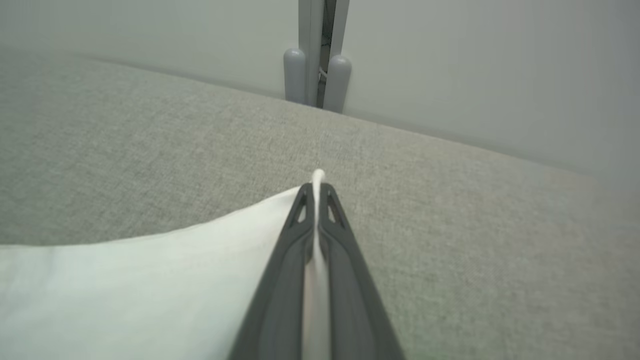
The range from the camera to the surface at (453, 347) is 9 cm.
